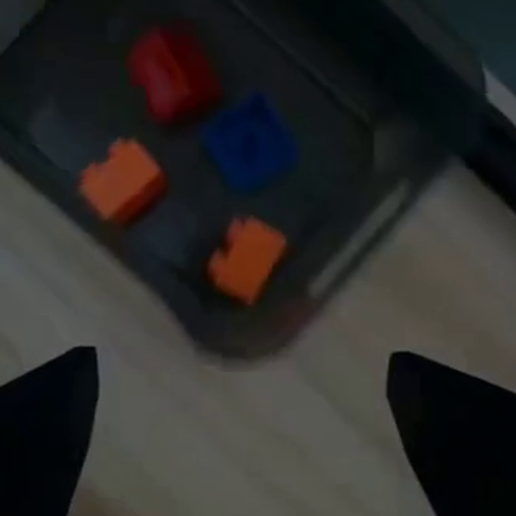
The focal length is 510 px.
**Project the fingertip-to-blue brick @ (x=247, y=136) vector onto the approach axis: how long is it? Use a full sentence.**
The approach depth from the fingertips to the blue brick @ (x=247, y=136) is about 138 mm.

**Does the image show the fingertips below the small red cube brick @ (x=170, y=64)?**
Yes.

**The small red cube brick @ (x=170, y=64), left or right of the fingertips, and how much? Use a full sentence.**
The arm's lateral step to align the jaws with the small red cube brick @ (x=170, y=64) is 24 mm to the left.

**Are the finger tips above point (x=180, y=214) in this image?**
No.

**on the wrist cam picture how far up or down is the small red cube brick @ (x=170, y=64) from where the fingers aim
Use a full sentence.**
Aligning the fingers with the small red cube brick @ (x=170, y=64), as seen in the wrist camera, takes a vertical move of 66 mm up.

